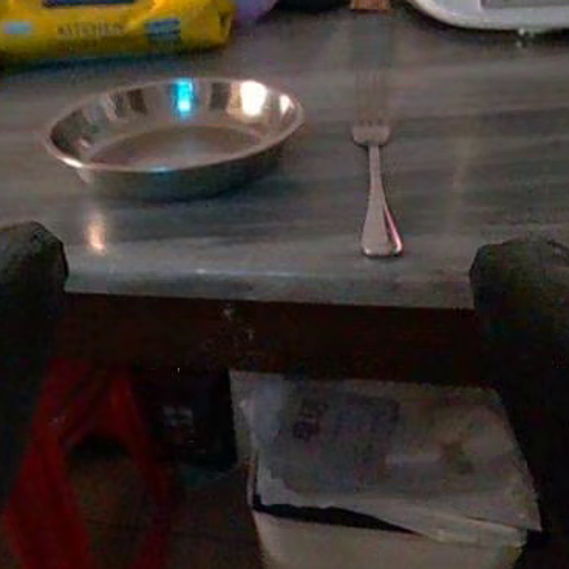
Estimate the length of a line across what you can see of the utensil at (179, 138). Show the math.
True span ≈ 13.6 cm
Edge pixels: (45, 138), (286, 138)
Span in the image = 286 - 45 = 241 px
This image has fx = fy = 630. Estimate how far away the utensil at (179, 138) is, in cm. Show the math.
Distance from the camera = focal length * true span / span in the image = 630 * 13.6 / 241 = 35.6 cm
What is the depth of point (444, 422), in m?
0.736
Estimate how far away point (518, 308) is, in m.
0.087
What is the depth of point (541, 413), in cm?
8.1
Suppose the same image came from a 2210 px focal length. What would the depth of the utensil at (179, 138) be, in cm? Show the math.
Distance from the camera = focal length * true span / span in the image = 2210 * 13.6 / 241 = 124.7 cm
